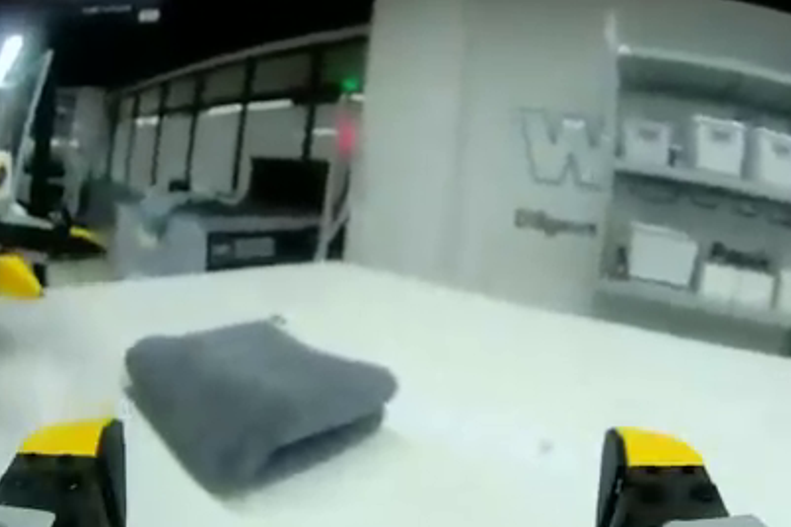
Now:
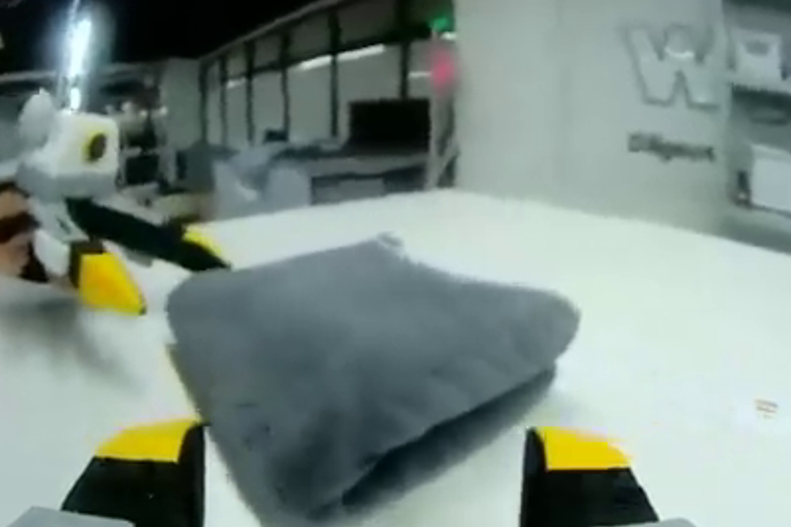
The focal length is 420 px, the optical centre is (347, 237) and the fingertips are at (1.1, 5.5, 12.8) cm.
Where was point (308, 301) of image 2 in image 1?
[218, 360]
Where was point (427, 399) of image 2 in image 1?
[299, 420]
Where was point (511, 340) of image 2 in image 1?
[353, 393]
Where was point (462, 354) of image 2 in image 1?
[322, 398]
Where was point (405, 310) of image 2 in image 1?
[288, 373]
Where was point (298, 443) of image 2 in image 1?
[226, 441]
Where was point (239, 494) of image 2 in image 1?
[190, 473]
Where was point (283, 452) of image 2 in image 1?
[217, 447]
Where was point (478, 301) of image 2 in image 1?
[332, 367]
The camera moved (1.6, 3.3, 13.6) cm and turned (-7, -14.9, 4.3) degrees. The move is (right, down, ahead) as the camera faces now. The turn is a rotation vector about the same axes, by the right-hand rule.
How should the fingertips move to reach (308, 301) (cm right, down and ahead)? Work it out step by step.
Same point in image 1: (218, 360)
Lens distortion: too large to triangulate
Depth ~ 20.8 cm
Right of the camera = (x - centre x) * depth / focal length = (308 - 347) * 20.8 / 420 = -1.9 cm
Down from the camera = (y - centre y) * depth / focal length = (301 - 237) * 20.8 / 420 = 3.2 cm
From the fingertips = (right, down, depth) - fingertips = (-1.9, 3.2, 20.8) - (1.1, 5.5, 12.8) = (-3.0, -2.3, 8.0) cm
Between the fingers? no
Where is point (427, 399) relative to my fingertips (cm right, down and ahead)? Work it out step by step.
Same point in image 1: (299, 420)
Lens distortion: too large to triangulate
Depth ~ 14.5 cm
Right of the camera ~ 3.0 cm
Down from the camera ~ 6.0 cm
From the fingertips = (right, down, depth) - fingertips = (3.0, 6.0, 14.5) - (1.1, 5.5, 12.8) = (1.9, 0.5, 1.7) cm
Between the fingers? no
